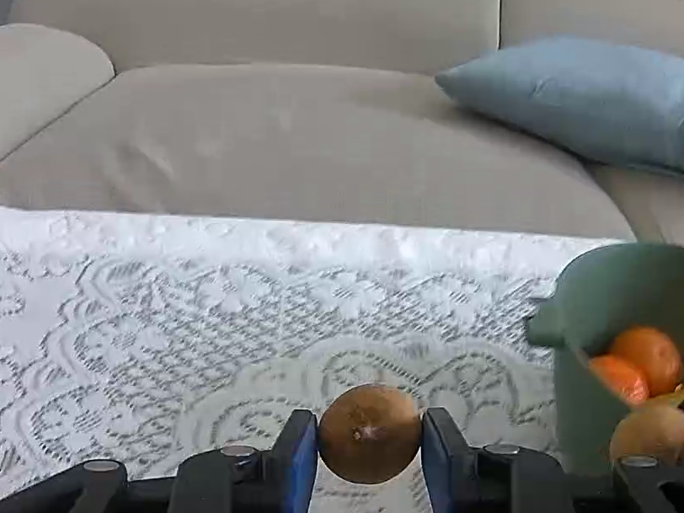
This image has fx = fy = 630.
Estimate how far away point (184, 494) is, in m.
0.089
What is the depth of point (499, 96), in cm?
74.7
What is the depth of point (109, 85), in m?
0.901
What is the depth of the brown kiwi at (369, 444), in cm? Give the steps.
Real size: about 2.5 cm
Edges: (369, 384), (369, 484)
Size in the image = 484 - 384 = 100 px
Depth = focal length * real size / size in the image = 630 * 2.5 / 100 = 15.8 cm
